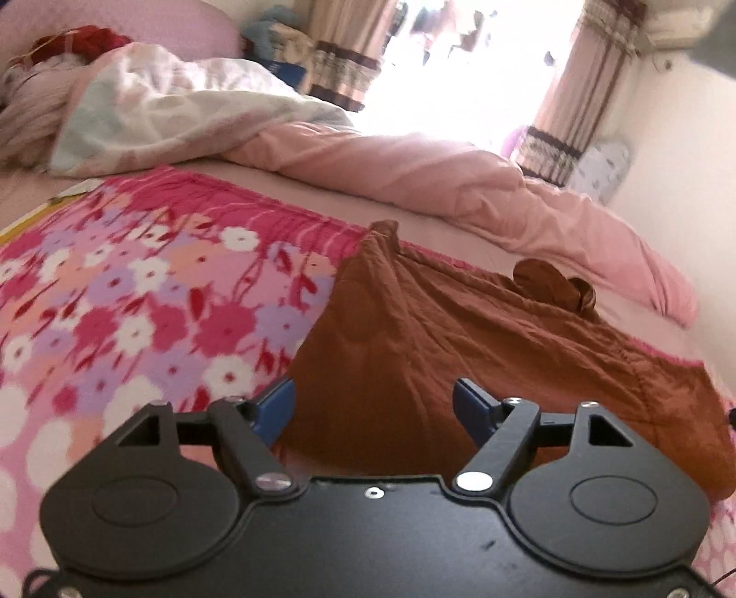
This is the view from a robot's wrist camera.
Point (420, 500) is at a depth of 5.5 centimetres.
Along the camera's viewing axis, point (533, 215) is 69.2 centimetres out.
Between point (201, 310) and point (491, 63), the distance is 290.3 centimetres.
Point (460, 127) sits 244.5 centimetres from the camera.
Along the camera's viewing axis, point (404, 416) is 17.8 centimetres out.
